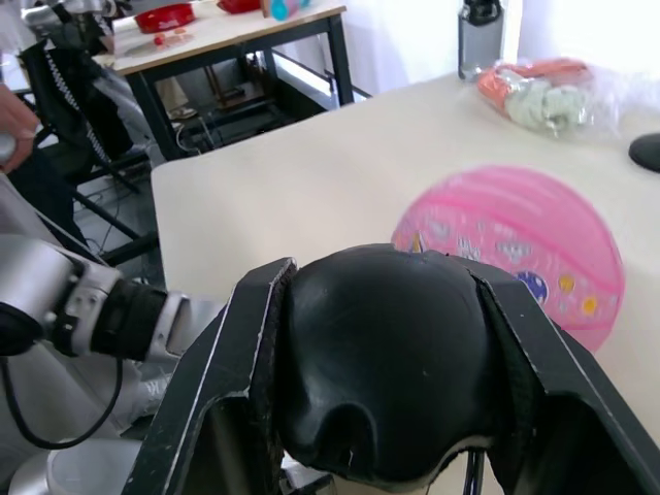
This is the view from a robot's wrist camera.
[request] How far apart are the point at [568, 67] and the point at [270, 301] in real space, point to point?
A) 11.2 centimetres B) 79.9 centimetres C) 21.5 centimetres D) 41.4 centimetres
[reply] B
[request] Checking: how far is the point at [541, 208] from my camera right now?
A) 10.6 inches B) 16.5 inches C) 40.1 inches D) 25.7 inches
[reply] A
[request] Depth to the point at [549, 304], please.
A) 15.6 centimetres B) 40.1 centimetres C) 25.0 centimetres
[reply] C
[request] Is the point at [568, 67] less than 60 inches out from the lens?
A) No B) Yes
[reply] B
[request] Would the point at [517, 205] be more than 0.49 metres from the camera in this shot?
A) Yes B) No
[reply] B
